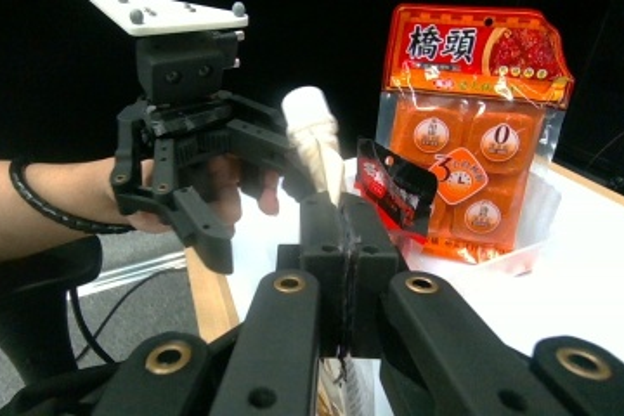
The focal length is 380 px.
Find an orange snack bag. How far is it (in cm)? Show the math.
Location: (479, 78)
Edge pixels: (380, 121), (553, 143)
Span in the image = √((553 − 380)² + (143 − 121)²) = 174 px
Actual span ≈ 17.5 cm
Depth = focal length × actual span / span in the image = 380 × 17.5 / 174 = 38.2 cm
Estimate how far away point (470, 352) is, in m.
0.055
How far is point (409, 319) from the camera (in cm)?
6.5
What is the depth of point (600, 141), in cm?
137.0
